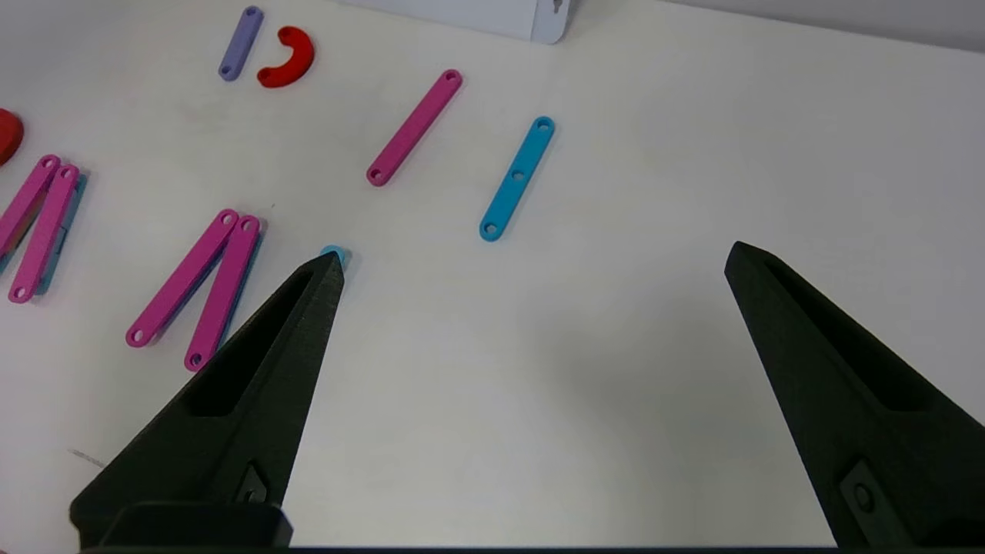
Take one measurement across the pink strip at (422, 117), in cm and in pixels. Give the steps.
Actual size ≈ 12.8 cm
Edges: (372, 183), (458, 71)
Apparent size = √((458 - 372)² + (183 - 71)²) = 141 px
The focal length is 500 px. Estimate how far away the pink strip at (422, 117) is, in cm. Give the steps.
Depth = focal length · actual size / apparent size = 500 · 12.8 / 141 = 45.4 cm
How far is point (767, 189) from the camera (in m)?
0.380
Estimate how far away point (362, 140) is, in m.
0.436
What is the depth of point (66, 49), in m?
0.516
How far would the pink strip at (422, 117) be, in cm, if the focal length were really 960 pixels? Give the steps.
Depth = focal length · actual size / apparent size = 960 · 12.8 / 141 = 87.1 cm
